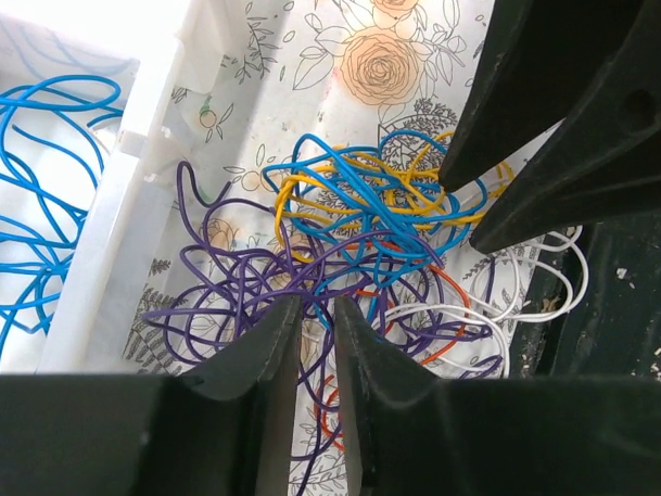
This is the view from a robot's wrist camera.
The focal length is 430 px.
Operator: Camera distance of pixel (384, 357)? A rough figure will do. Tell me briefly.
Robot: Estimated at 9 cm.
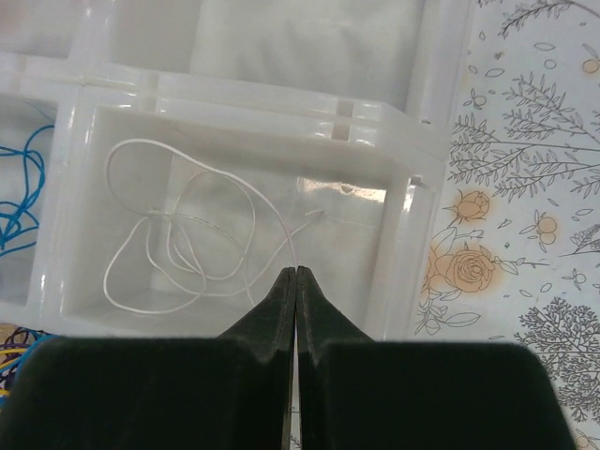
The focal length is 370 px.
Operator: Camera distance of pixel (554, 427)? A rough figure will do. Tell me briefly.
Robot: Estimated at 3 cm.
